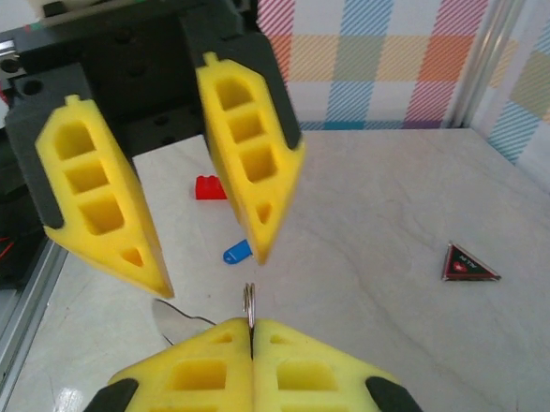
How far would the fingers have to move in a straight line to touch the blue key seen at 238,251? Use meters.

Something like 0.362 metres.

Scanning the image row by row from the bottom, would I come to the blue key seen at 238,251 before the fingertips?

No.

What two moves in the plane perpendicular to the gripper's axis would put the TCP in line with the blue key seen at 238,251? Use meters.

The gripper should go 0.012 metres to the left and 0.183 metres down.

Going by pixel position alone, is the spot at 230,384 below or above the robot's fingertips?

In the shot, the spot at 230,384 is below the robot's fingertips.

